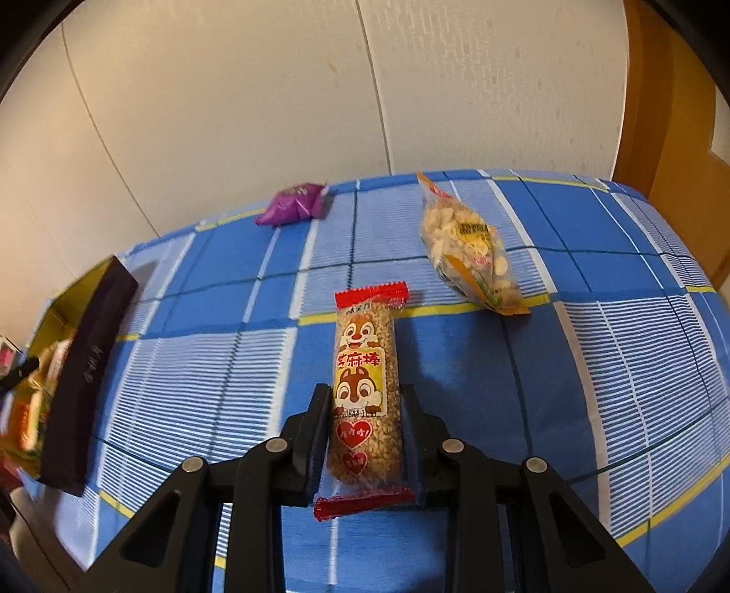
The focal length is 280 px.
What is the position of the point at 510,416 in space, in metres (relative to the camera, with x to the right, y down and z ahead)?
(0.075, 0.050, 0.125)

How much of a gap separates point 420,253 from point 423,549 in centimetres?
19.1

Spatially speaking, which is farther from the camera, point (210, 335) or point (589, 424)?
point (210, 335)

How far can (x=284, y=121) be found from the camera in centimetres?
26.8

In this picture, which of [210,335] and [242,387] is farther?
[210,335]

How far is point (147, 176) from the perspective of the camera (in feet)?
0.961

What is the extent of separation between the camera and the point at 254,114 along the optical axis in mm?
256

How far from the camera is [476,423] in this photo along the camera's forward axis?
0.420 ft

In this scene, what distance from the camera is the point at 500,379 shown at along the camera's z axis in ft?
0.455

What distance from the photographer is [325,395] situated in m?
0.107

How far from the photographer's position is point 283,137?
0.285m

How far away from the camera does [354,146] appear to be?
30.0 centimetres

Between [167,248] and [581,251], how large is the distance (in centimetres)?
47.3

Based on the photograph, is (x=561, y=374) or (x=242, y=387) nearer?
(x=561, y=374)

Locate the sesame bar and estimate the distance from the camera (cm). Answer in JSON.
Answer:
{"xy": [365, 388], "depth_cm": 11.0}

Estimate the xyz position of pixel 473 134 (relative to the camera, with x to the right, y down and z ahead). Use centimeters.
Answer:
(13.7, -23.0, 27.7)

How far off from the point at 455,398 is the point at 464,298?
0.068 metres

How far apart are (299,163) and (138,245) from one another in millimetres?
311

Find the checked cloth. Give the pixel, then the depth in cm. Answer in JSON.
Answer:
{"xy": [593, 365], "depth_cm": 12.6}
